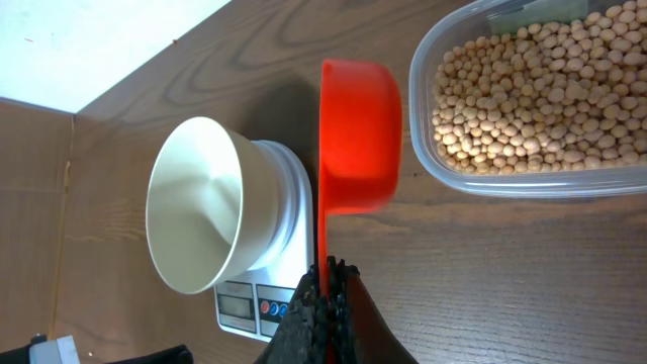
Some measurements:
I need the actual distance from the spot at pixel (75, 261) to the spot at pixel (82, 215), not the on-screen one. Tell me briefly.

Straight-line distance, the spot at pixel (75, 261) to the spot at pixel (82, 215): 11.1 centimeters.

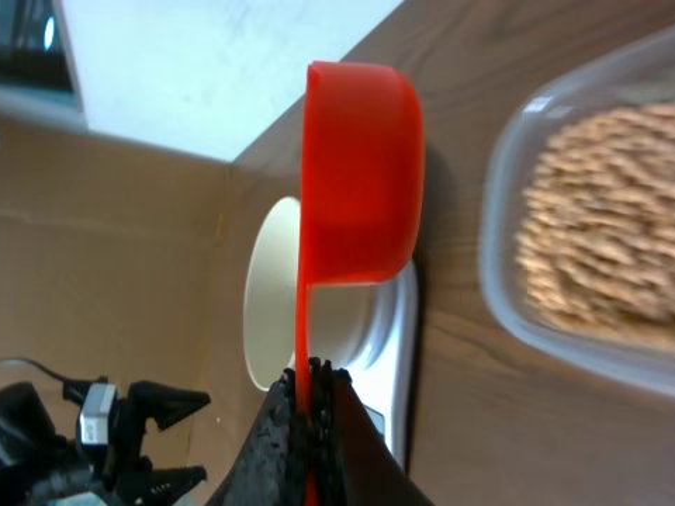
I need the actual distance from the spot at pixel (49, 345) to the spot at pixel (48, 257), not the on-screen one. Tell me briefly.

Straight-line distance, the spot at pixel (49, 345) to the spot at pixel (48, 257): 20.0 centimeters.

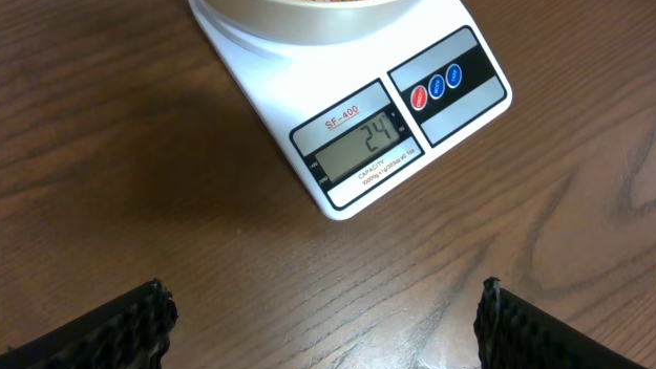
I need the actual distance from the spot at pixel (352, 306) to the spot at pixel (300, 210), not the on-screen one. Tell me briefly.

Straight-line distance, the spot at pixel (352, 306) to the spot at pixel (300, 210): 6.8 centimeters.

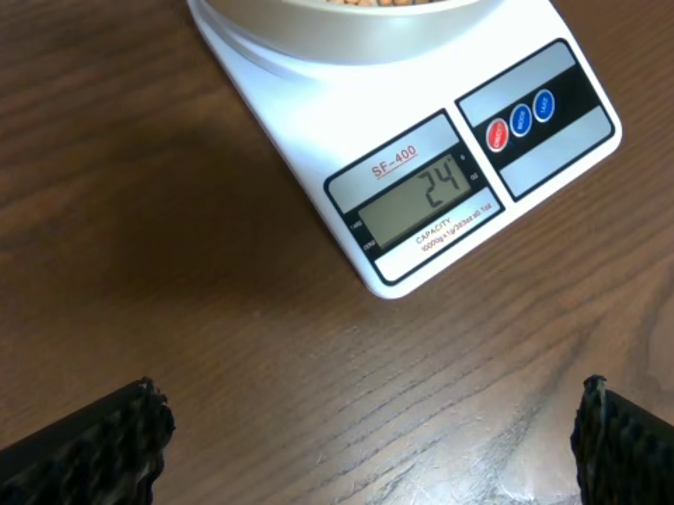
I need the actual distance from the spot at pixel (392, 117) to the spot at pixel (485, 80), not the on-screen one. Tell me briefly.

Straight-line distance, the spot at pixel (392, 117) to the spot at pixel (485, 80): 4.9 centimeters.

